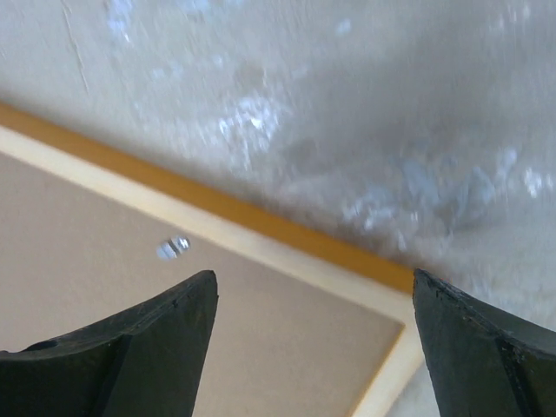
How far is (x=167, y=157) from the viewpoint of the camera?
19.1cm

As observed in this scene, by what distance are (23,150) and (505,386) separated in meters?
0.236

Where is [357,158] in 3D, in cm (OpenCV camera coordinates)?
(3.4, -2.1, 15.6)

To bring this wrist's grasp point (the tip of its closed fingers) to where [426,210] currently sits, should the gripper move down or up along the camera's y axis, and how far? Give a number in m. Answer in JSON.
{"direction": "up", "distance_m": 0.027}

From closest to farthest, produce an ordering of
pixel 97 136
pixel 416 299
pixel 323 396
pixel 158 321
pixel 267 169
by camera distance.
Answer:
pixel 158 321
pixel 416 299
pixel 267 169
pixel 97 136
pixel 323 396

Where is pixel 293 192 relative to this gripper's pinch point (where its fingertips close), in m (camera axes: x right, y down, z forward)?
(-0.007, -0.036, 0.027)

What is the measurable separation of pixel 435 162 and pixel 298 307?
0.107m

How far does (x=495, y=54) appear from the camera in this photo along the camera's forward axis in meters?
0.122

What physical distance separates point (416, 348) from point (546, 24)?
153 millimetres

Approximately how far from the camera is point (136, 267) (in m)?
0.227

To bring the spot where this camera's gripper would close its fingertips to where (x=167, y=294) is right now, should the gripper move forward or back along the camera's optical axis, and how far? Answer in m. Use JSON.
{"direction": "back", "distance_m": 0.030}

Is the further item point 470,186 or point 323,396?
point 323,396

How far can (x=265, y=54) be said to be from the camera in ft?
0.495

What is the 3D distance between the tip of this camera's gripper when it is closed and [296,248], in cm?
3.2

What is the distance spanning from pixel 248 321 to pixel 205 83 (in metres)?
0.132

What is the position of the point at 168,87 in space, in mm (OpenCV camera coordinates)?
(-48, -54, 173)

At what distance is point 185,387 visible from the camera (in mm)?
113

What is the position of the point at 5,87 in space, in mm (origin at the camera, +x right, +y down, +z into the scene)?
(-137, -61, 206)

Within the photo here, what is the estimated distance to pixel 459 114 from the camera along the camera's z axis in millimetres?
134

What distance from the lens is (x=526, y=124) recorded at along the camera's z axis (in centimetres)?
12.7

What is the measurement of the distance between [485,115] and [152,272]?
189 mm

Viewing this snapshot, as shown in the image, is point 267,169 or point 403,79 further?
point 267,169

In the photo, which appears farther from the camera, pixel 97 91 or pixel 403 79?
pixel 97 91

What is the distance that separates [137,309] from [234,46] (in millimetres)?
106

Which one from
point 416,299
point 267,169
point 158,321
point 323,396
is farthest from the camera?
point 323,396

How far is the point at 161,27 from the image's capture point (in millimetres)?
162

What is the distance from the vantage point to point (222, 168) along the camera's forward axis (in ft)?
0.597
